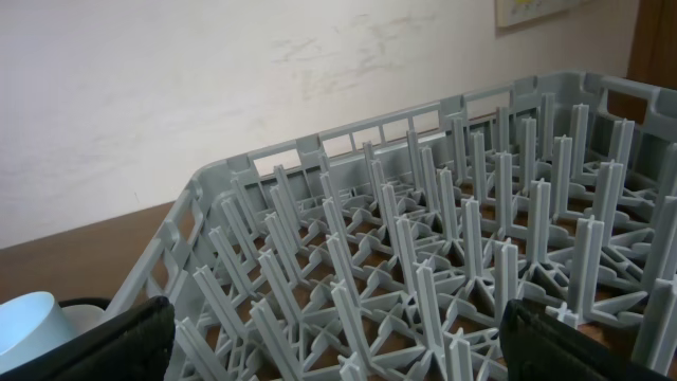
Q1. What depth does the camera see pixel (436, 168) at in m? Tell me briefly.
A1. From the viewpoint of this photo, pixel (436, 168) is 0.461 m away.

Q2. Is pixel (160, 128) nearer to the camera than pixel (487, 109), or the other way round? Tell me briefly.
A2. Of pixel (487, 109) and pixel (160, 128), the shallower in depth is pixel (487, 109).

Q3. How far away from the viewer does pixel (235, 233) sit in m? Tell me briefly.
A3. The distance between the lens and pixel (235, 233) is 0.418 m.

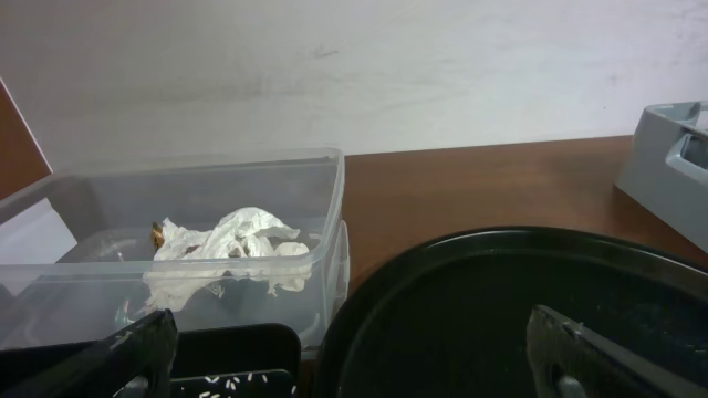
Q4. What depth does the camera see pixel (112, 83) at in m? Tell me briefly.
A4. From the viewpoint of this photo, pixel (112, 83) is 0.570 m away.

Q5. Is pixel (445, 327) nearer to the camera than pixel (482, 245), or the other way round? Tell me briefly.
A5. Of pixel (482, 245) and pixel (445, 327), the shallower in depth is pixel (445, 327).

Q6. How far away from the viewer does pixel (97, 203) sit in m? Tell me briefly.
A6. The distance between the lens and pixel (97, 203) is 0.432 m.

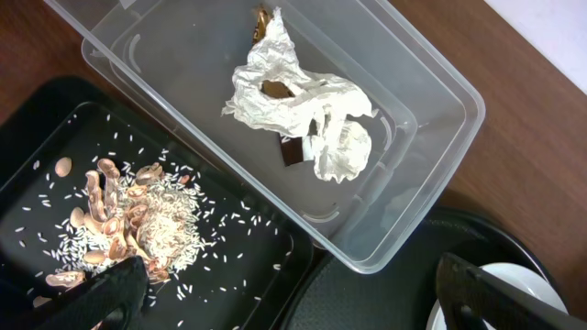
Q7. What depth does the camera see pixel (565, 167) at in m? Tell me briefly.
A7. From the viewpoint of this photo, pixel (565, 167) is 0.406 m away.

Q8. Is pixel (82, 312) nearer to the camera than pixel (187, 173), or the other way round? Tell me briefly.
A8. Of pixel (187, 173) and pixel (82, 312), the shallower in depth is pixel (82, 312).

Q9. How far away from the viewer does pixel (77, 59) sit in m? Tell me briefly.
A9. The distance between the lens and pixel (77, 59) is 0.284 m.

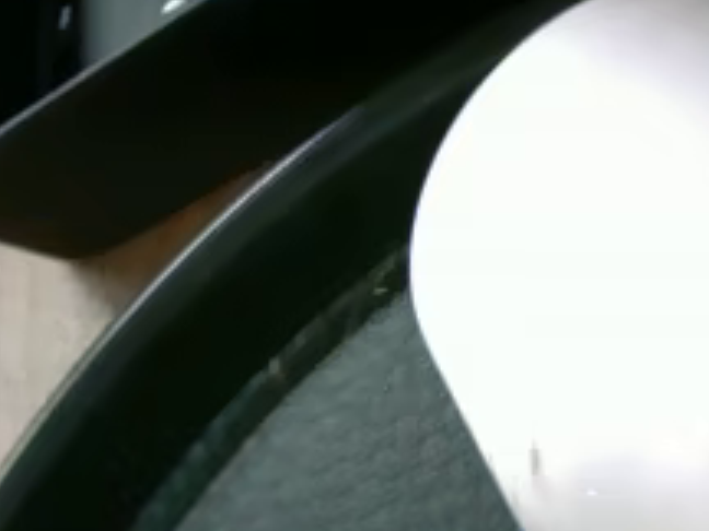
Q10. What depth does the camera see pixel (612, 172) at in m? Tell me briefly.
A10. From the viewpoint of this photo, pixel (612, 172) is 0.102 m away.

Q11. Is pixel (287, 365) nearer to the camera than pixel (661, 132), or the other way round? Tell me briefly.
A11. Of pixel (661, 132) and pixel (287, 365), the shallower in depth is pixel (661, 132).

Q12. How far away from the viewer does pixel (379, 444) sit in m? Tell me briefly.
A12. The distance between the lens and pixel (379, 444) is 0.173 m.

